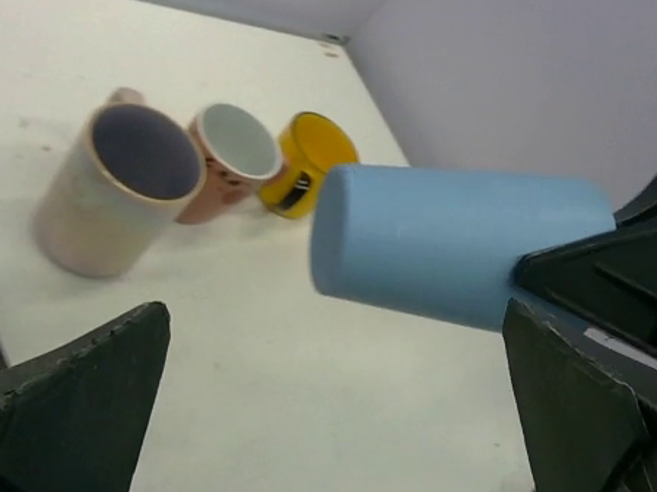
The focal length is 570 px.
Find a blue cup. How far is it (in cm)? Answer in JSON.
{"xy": [427, 243], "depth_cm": 24.3}
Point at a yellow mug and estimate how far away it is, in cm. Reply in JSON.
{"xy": [316, 145], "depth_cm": 63.0}
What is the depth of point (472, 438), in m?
0.647
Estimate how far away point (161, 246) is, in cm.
50.1
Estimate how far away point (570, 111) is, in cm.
76.8
